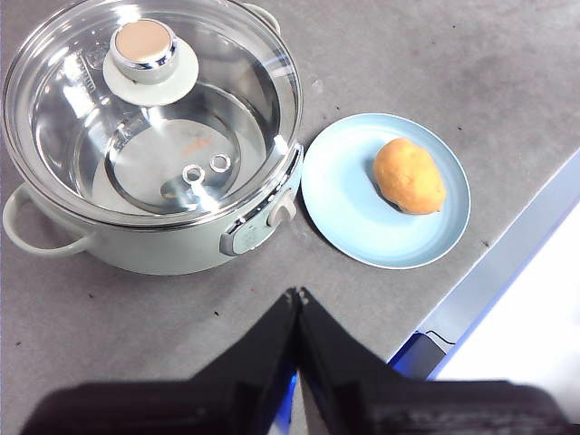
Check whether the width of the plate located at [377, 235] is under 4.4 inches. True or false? False.
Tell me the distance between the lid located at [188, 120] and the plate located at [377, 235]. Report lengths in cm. Just about 24.5 centimetres.
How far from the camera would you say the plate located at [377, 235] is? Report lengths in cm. Approximately 46.5 centimetres.
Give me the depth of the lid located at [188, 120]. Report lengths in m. Approximately 0.450 metres.
